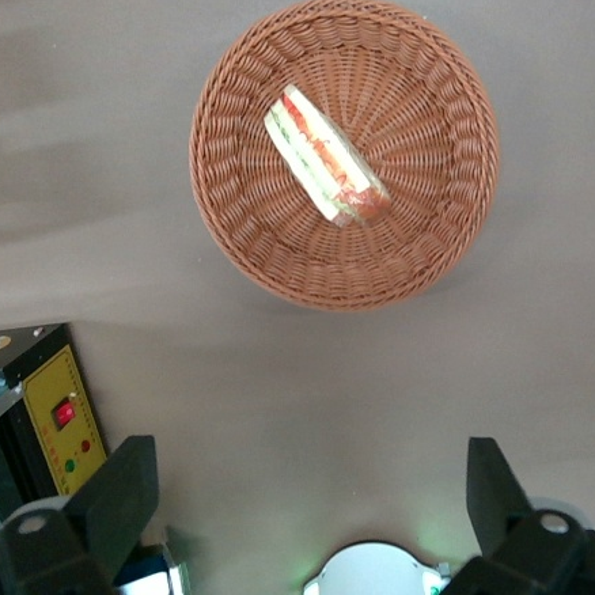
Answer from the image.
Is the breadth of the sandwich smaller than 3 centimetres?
nope

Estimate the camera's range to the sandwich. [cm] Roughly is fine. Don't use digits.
forty-five centimetres

